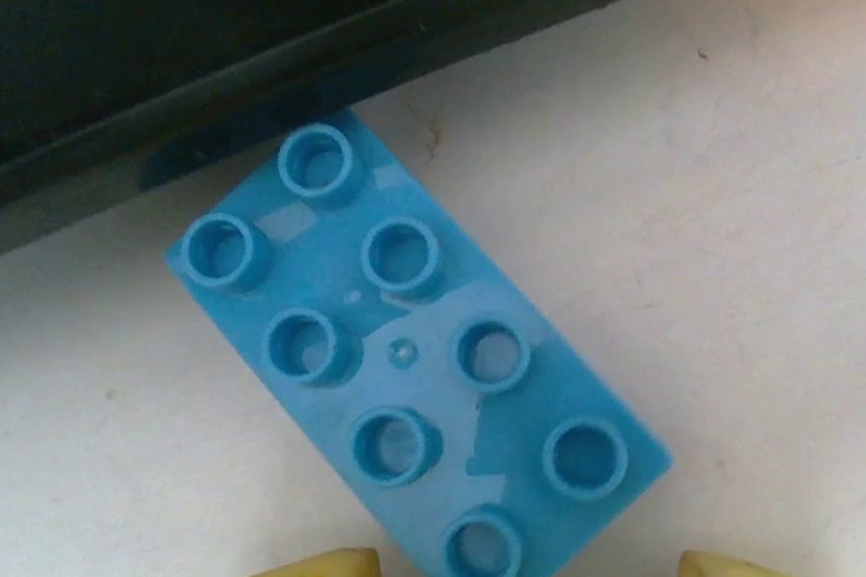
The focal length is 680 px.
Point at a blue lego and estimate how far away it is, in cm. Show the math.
Location: (411, 361)
Edge pixels: (248, 181), (578, 549)
Size in the image = sqrt((578 - 248)**2 + (549 - 181)**2) = 494 px
True size ~ 6.4 cm
Distance from the camera = focal length * true size / size in the image = 680 * 6.4 / 494 = 8.8 cm
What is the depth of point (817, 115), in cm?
10.1
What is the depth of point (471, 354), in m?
0.084
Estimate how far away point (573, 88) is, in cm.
10.5
